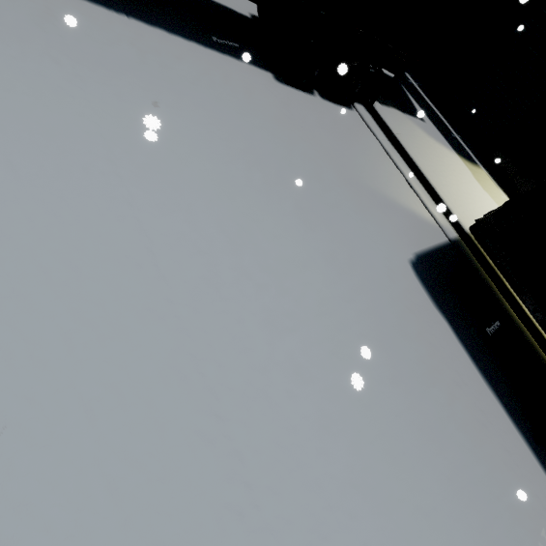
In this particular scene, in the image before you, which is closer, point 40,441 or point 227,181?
point 40,441

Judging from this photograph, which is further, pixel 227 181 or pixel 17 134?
pixel 227 181

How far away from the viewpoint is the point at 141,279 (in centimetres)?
330

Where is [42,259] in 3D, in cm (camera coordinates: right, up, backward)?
(-218, 13, -294)

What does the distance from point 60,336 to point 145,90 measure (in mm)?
3874

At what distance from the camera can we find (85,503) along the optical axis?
232 centimetres

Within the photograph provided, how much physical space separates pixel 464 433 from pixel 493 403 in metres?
1.08

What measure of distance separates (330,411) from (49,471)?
264 centimetres

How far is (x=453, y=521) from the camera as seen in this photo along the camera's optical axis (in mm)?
3687

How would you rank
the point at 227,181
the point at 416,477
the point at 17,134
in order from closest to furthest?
the point at 17,134, the point at 416,477, the point at 227,181

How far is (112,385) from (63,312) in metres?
0.80

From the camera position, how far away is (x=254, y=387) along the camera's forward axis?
131 inches

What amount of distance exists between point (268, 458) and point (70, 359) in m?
2.04

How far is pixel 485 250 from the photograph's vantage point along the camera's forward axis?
15.8 feet

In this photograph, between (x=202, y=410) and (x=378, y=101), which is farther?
(x=378, y=101)

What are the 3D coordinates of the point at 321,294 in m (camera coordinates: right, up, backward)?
(0.69, -0.30, -4.40)

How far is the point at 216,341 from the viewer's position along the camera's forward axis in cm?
336

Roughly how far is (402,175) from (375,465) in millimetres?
6379

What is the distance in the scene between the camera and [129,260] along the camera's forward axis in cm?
335

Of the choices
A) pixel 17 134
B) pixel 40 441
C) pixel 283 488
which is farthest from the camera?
pixel 17 134

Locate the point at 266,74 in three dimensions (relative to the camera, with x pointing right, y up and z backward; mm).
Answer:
(-143, 4332, -6700)

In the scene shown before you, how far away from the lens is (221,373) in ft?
10.6

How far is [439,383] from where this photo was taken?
15.3ft
